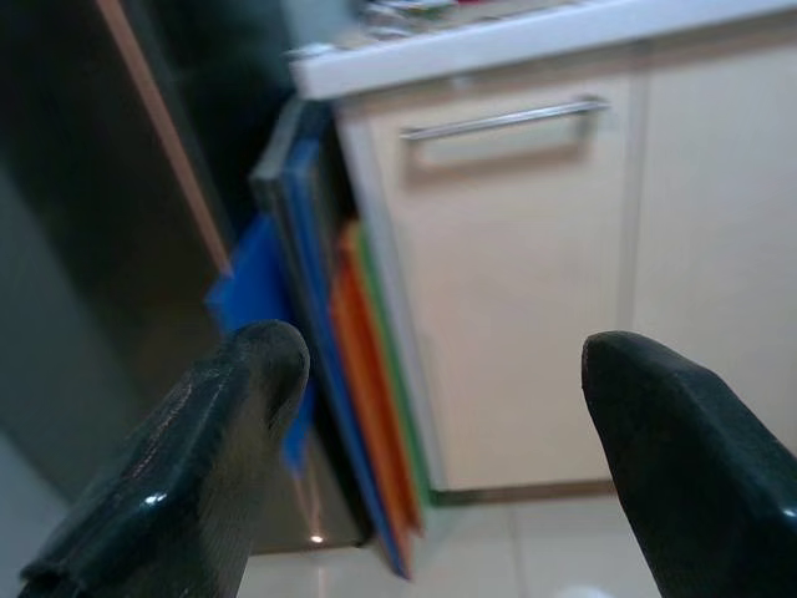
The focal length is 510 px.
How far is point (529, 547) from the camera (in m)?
0.854
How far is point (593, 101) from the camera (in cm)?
51.9
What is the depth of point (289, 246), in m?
0.552
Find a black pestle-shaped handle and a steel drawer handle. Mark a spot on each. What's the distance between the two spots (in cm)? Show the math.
Black pestle-shaped handle: at (217, 461), depth: about 6.2 cm
Steel drawer handle: at (588, 105), depth: about 51.8 cm
Difference in the image plane: about 30.8 cm
Depth difference = 51.8 - 6.2 = 45.6 cm
Total distance = sqrt(difference in the image plane^2 + depth difference^2) = sqrt(30.8^2 + 45.6^2) = 55.0 cm
